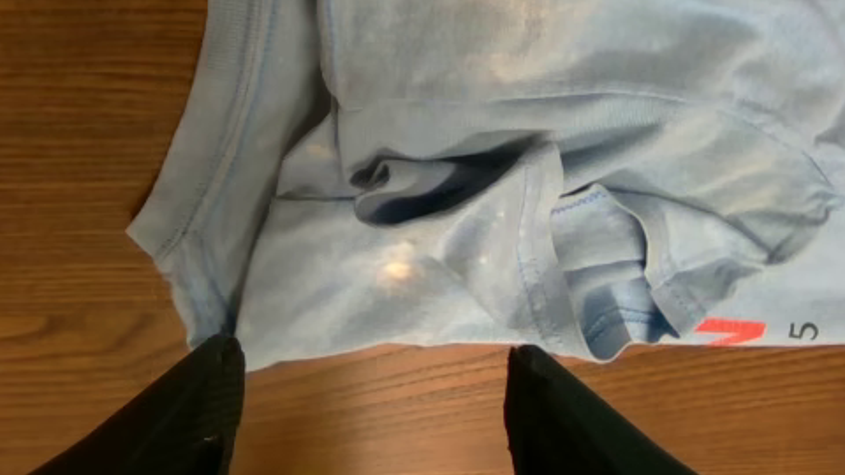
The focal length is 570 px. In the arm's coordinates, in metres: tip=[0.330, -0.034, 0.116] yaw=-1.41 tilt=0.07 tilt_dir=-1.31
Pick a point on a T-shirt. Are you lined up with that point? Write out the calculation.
T-shirt: at (558, 134)
Spot straight below the gripper: (354, 112)
Gap right in the picture ~ 0.072 m
Gap up in the picture ~ -0.006 m
Picture right, in the arm's axes = (cos(yaw), sin(yaw)) = (cos(-1.41), sin(-1.41)) = (0.160, -0.987)
Picture up, in the arm's axes = (-sin(yaw), cos(yaw)) = (0.987, 0.160)
Move = gap right * picture right + gap up * picture up = 0.072 * (0.160, -0.987) + (-0.006) * (0.987, 0.160) = (0.006, -0.072) m
New position = tip + move = (0.330, -0.034) + (0.006, -0.072) = (0.336, -0.106) m
Distance to move = sqrt(0.006**2 + (-0.072)**2) = 0.072 m
Lined up (within 0.02 m)? 0.072 >= 0.02, so no
